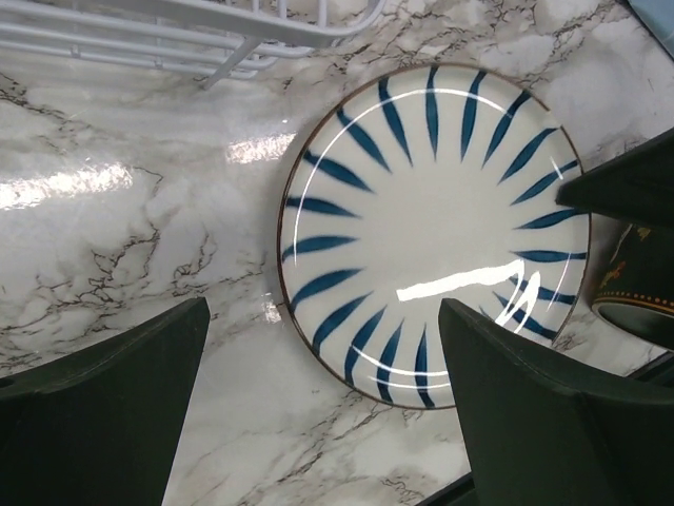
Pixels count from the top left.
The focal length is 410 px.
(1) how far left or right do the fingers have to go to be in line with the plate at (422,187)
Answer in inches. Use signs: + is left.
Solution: -2.2
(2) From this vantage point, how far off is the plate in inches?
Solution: 9.7
